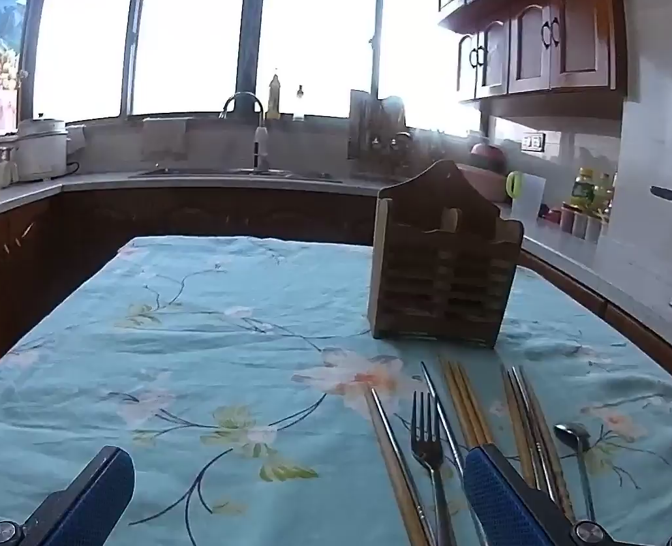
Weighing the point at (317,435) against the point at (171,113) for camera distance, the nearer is the point at (317,435).
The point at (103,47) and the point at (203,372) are 2295 millimeters apart.
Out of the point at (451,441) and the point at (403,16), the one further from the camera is the point at (403,16).
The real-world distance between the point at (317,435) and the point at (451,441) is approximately 97 millimeters.
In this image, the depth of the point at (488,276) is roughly 398 millimeters.
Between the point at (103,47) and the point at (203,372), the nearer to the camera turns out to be the point at (203,372).
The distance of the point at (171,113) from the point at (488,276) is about 1983 millimeters.
